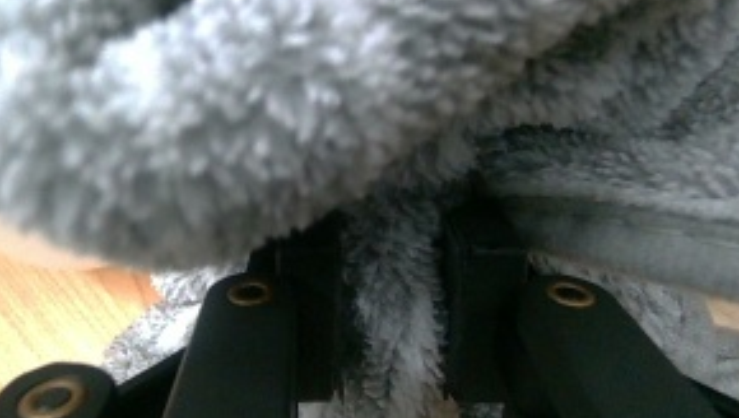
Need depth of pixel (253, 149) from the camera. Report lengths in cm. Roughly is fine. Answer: 7
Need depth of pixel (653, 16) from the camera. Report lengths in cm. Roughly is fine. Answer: 8
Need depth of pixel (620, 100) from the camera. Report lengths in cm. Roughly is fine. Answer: 8
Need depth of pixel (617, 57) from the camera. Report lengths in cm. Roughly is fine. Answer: 8
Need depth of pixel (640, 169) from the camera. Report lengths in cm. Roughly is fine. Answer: 8
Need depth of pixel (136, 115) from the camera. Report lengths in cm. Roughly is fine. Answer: 6
